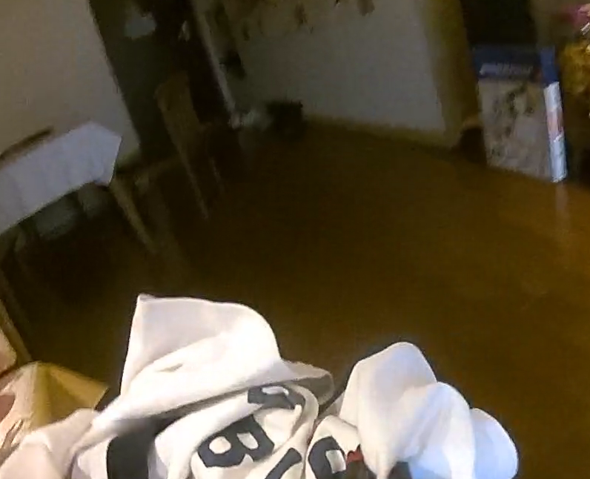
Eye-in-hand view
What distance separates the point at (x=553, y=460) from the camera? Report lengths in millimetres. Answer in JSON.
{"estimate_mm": 984}
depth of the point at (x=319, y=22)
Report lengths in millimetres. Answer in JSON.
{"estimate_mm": 3461}
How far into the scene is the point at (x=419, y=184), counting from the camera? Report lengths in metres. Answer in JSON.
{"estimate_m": 2.519}
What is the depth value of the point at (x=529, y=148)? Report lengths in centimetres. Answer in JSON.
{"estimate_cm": 218.0}
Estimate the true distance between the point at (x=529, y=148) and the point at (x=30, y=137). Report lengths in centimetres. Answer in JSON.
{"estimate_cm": 351.5}
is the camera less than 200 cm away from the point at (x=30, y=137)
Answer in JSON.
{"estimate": false}
